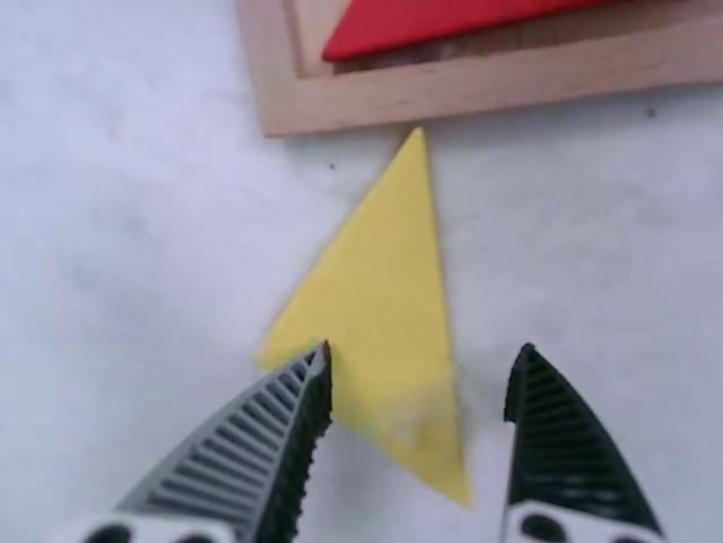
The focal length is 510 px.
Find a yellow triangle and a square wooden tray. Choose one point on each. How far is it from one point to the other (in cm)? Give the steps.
Yellow triangle: pixel (369, 299), depth ≈ 13.2 cm
Square wooden tray: pixel (638, 44), depth ≈ 10.4 cm
Offset across the image ≈ 7.6 cm
Depth offset = 13.2 − 10.4 = 2.8 cm
Total distance = √(offset across the image² + depth offset²) = √(7.6² + 2.8²) = 8.1 cm
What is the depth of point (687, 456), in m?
0.14
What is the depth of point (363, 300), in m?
0.13
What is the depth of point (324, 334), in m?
0.14
